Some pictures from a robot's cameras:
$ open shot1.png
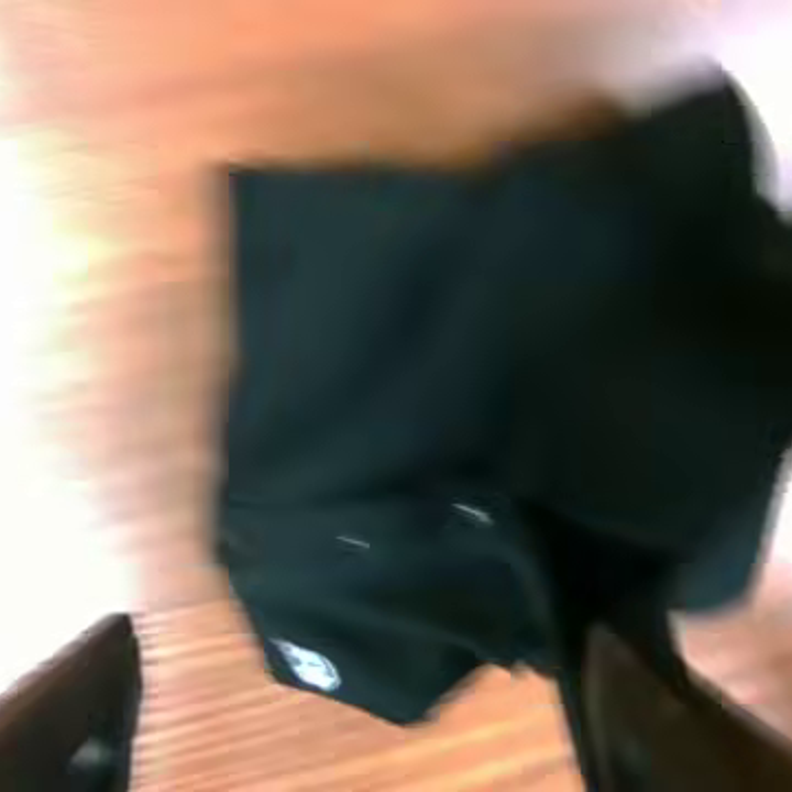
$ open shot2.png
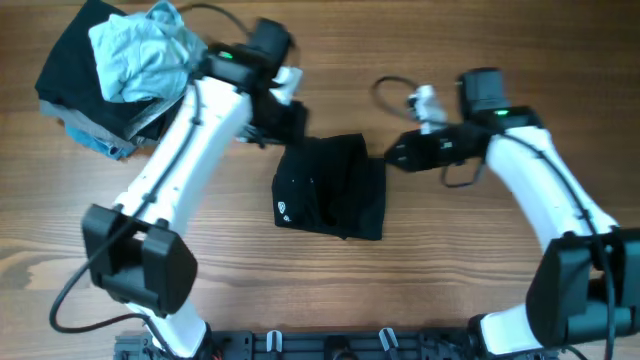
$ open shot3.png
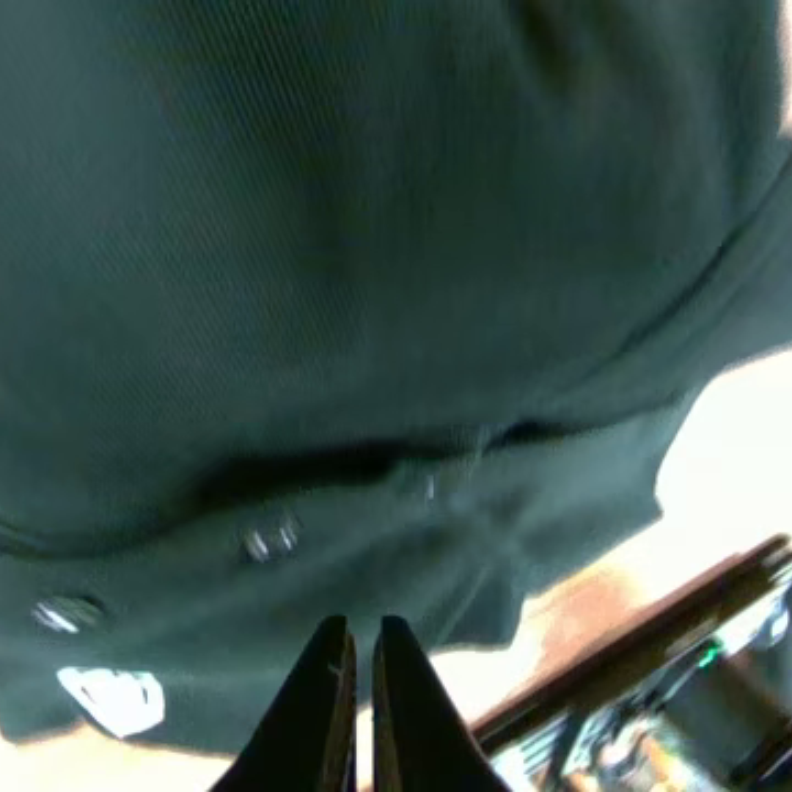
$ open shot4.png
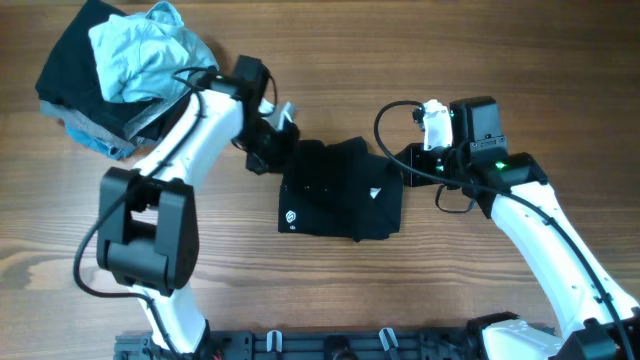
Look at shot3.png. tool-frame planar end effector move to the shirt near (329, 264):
6 millimeters left / 40 millimeters up.
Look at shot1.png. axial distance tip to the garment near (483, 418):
140 millimeters.
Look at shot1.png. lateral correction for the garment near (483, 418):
Right.
